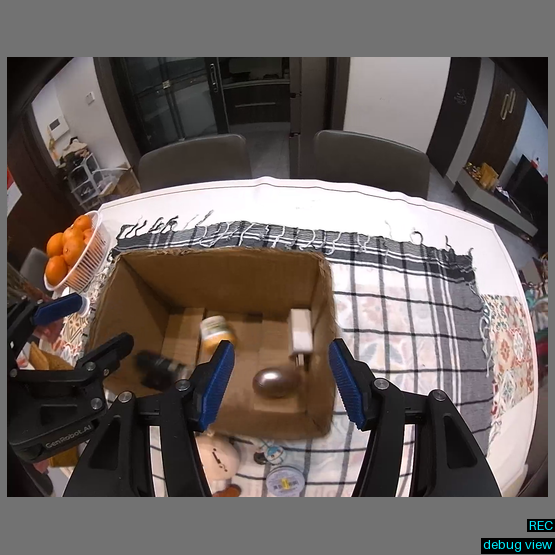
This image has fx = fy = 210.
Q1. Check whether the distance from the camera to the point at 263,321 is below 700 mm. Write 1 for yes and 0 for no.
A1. 1

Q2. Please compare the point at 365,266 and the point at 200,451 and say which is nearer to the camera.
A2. Going with the point at 200,451.

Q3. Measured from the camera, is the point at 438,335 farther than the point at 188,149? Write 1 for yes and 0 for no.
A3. 0

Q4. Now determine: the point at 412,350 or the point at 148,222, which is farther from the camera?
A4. The point at 148,222, by depth.

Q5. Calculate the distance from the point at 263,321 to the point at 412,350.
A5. Straight line: 238 mm.

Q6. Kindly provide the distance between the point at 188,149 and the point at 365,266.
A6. Around 535 mm.

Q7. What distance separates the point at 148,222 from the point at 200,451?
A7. They're about 502 mm apart.

